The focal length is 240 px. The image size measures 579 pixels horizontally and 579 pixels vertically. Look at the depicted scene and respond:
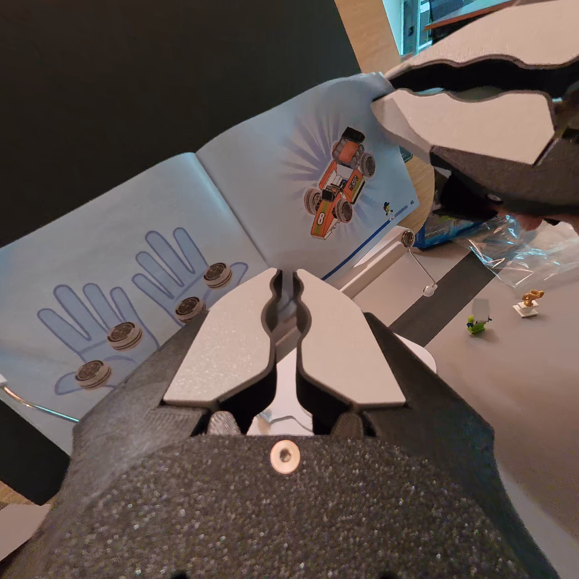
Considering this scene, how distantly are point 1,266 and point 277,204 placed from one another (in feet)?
0.42

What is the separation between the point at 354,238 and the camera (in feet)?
0.52

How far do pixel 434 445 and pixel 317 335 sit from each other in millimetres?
42

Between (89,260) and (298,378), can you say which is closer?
(298,378)

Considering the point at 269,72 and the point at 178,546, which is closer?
the point at 178,546

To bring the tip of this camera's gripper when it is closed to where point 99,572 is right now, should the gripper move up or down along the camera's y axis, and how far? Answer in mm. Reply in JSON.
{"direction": "down", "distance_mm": 51}

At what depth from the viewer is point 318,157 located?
0.14 m

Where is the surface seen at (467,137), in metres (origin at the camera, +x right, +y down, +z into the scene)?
(0.082, -0.070, 0.112)

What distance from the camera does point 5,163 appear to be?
99mm

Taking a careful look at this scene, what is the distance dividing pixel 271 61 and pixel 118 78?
0.07 metres

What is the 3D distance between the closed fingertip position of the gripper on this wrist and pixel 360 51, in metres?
0.15

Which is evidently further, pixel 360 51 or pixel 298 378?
pixel 360 51

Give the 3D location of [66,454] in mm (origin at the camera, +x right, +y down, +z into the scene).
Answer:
(-111, 82, 121)

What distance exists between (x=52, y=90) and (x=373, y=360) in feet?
0.54

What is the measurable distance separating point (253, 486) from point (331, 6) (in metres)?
0.23

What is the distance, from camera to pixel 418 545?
0.04 meters

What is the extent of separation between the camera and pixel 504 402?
23.1cm

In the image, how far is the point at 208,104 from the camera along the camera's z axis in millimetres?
122

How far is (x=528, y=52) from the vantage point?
0.336ft

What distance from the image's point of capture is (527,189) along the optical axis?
0.10 metres

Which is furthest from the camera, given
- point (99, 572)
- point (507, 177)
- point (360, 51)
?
point (360, 51)

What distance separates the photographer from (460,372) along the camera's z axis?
260 mm

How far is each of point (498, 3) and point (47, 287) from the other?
10.827ft

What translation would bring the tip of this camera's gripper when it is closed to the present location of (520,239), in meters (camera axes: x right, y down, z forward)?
(0.323, -0.061, 0.194)

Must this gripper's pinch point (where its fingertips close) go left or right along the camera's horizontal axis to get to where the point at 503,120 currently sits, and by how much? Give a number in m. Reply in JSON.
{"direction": "right", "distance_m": 0.093}

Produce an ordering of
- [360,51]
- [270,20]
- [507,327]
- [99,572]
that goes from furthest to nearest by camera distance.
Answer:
[507,327], [360,51], [270,20], [99,572]

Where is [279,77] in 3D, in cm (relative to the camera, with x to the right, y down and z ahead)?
(-0.6, -11.5, 13.2)
